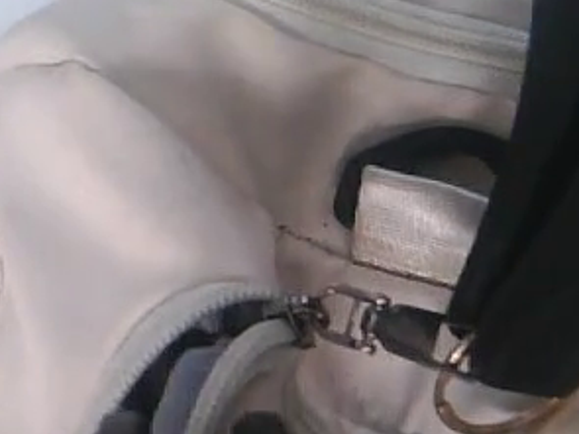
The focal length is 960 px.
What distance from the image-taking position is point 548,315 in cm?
17.7

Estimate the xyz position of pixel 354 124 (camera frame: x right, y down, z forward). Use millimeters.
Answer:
(15, -21, 227)

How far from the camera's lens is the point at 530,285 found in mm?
177

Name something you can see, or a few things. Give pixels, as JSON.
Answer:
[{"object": "brass-coloured ring", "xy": [493, 413]}]

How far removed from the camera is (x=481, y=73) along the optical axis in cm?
22.0

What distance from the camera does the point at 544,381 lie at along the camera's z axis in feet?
0.610

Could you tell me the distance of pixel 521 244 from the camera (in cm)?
17.8

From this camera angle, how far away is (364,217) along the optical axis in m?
0.225

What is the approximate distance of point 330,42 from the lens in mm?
221

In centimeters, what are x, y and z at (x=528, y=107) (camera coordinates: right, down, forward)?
(4.1, -1.9, 17.5)

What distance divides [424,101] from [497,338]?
0.063 meters

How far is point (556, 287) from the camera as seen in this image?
0.173m
